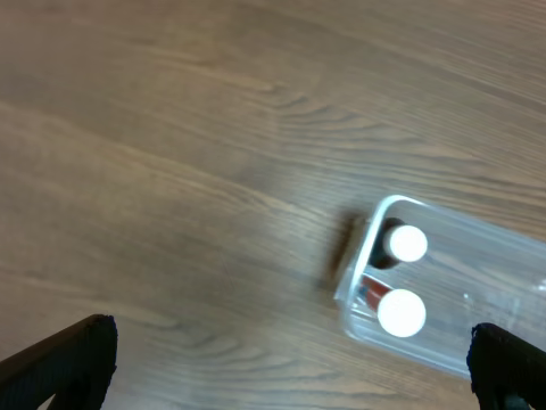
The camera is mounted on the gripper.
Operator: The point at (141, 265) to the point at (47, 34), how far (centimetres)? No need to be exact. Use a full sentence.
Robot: The distance separating the point at (141, 265) and the point at (47, 34) is roughly 28 cm.
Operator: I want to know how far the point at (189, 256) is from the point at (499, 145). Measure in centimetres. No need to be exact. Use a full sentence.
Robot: Measured in 3D, the distance from the point at (189, 256) to the point at (499, 145) is 38 cm.
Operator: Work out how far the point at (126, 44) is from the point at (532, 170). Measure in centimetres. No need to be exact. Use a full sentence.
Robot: Going straight from the point at (126, 44) to the point at (532, 170) covers 49 cm.
